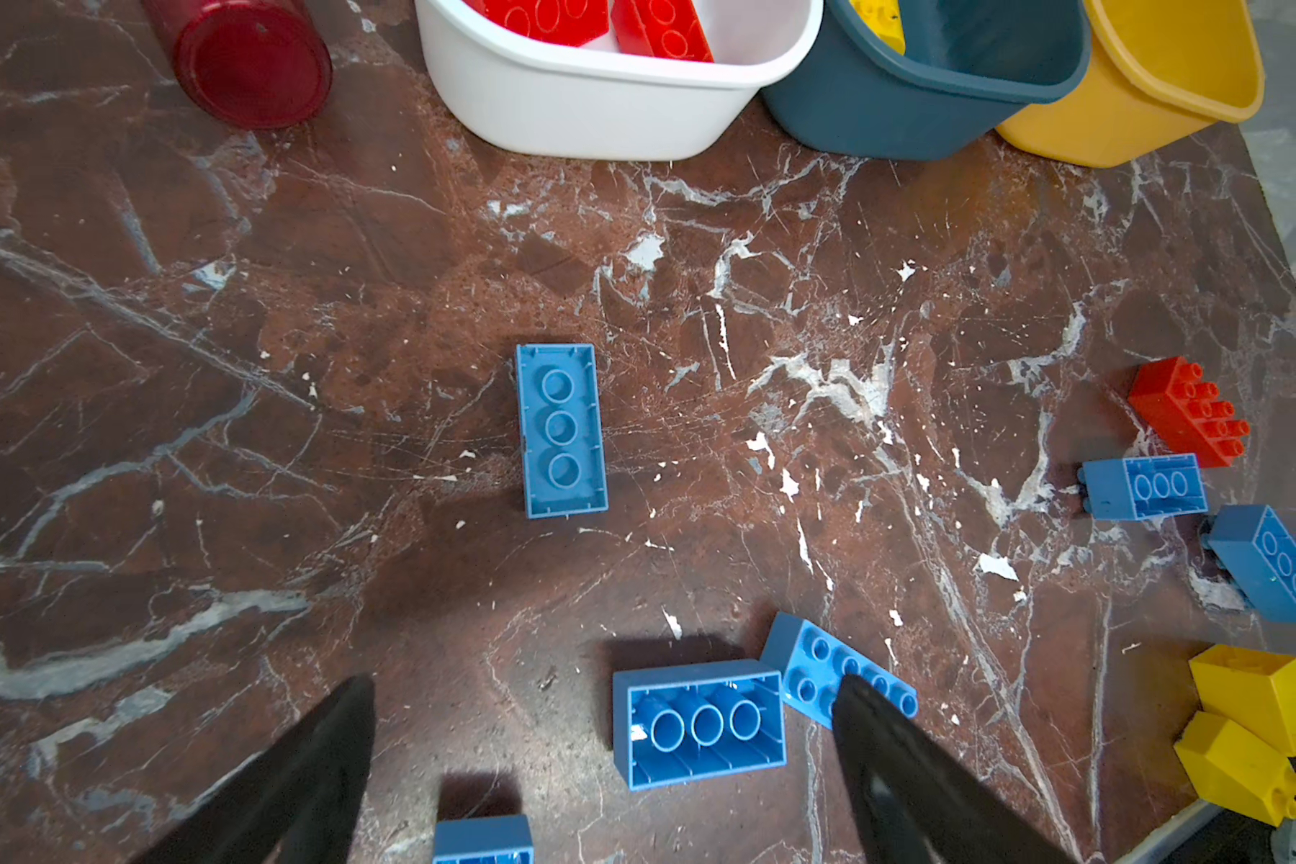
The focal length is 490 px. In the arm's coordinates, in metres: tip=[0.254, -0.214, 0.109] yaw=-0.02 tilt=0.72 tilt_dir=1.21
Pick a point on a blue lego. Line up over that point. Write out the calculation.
Blue lego: at (559, 394)
Going straight down, the gripper lands at: (524, 623)
Offset right in the picture ≈ 0.010 m
Offset up in the picture ≈ 0.084 m
Picture right, in the arm's axes = (cos(yaw), sin(yaw)) = (cos(-0.02), sin(-0.02)) = (1.000, -0.020)
Picture up, in the arm's axes = (-sin(yaw), cos(yaw)) = (0.020, 1.000)
Move = offset right × picture right + offset up × picture up = 0.010 × (1.000, -0.020) + 0.084 × (0.020, 1.000) = (0.012, 0.084) m
New position = tip + move = (0.254, -0.214) + (0.012, 0.084) = (0.266, -0.130) m
Distance to move = √(0.012² + 0.084²) = 0.085 m
Lined up to begin with (within 0.02 m)? 0.085 ≥ 0.02, so no
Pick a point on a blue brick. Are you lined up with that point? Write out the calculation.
Blue brick: at (813, 661)
Going straight down, the gripper lands at: (524, 623)
Offset right in the picture ≈ 0.114 m
Offset up in the picture ≈ -0.016 m
Picture right, in the arm's axes = (cos(yaw), sin(yaw)) = (cos(-0.02), sin(-0.02)) = (1.000, -0.020)
Picture up, in the arm's axes = (-sin(yaw), cos(yaw)) = (0.020, 1.000)
Move = offset right × picture right + offset up × picture up = 0.114 × (1.000, -0.020) + (-0.016) × (0.020, 1.000) = (0.114, -0.018) m
New position = tip + move = (0.254, -0.214) + (0.114, -0.018) = (0.368, -0.232) m
Distance to move = √(0.114² + (-0.018)²) = 0.115 m
Lined up (within 0.02 m)? 0.115 ≥ 0.02, so no
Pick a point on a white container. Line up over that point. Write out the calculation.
White container: at (549, 100)
Going straight down, the gripper lands at: (524, 623)
Offset right in the picture ≈ -0.003 m
Offset up in the picture ≈ 0.177 m
Picture right, in the arm's axes = (cos(yaw), sin(yaw)) = (cos(-0.02), sin(-0.02)) = (1.000, -0.020)
Picture up, in the arm's axes = (-sin(yaw), cos(yaw)) = (0.020, 1.000)
Move = offset right × picture right + offset up × picture up = -0.003 × (1.000, -0.020) + 0.177 × (0.020, 1.000) = (0.001, 0.177) m
New position = tip + move = (0.254, -0.214) + (0.001, 0.177) = (0.255, -0.037) m
Distance to move = √(0.001² + 0.177²) = 0.177 m
Lined up to begin with (within 0.02 m)? 0.177 ≥ 0.02, so no
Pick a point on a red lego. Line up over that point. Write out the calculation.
Red lego: at (1168, 376)
Going straight down, the gripper lands at: (524, 623)
Offset right in the picture ≈ 0.389 m
Offset up in the picture ≈ 0.119 m
Picture right, in the arm's axes = (cos(yaw), sin(yaw)) = (cos(-0.02), sin(-0.02)) = (1.000, -0.020)
Picture up, in the arm's axes = (-sin(yaw), cos(yaw)) = (0.020, 1.000)
Move = offset right × picture right + offset up × picture up = 0.389 × (1.000, -0.020) + 0.119 × (0.020, 1.000) = (0.391, 0.111) m
New position = tip + move = (0.254, -0.214) + (0.391, 0.111) = (0.645, -0.103) m
Distance to move = √(0.391² + 0.111²) = 0.406 m
Lined up to begin with (within 0.02 m)? 0.406 ≥ 0.02, so no
